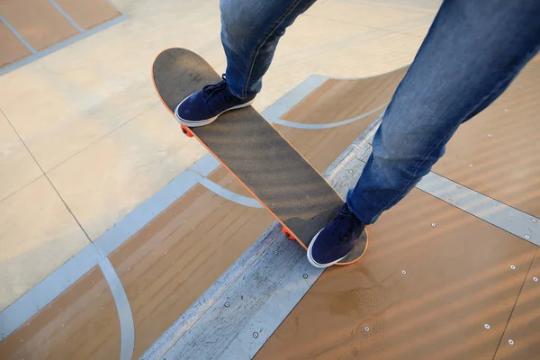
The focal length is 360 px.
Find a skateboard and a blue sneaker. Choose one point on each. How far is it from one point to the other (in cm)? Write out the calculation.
Skateboard: at (255, 154), depth ~ 98.6 cm
Blue sneaker: at (209, 104), depth ~ 95.2 cm
Offset in the image plane ~ 17.5 cm
Depth offset = 98.6 - 95.2 = 3.4 cm
Distance = sqrt(offset in the image plane**2 + depth offset**2) = sqrt(17.5**2 + 3.4**2) = 17.8 cm
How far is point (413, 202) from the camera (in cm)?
93.0
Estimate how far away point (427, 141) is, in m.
0.56
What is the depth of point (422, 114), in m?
0.54
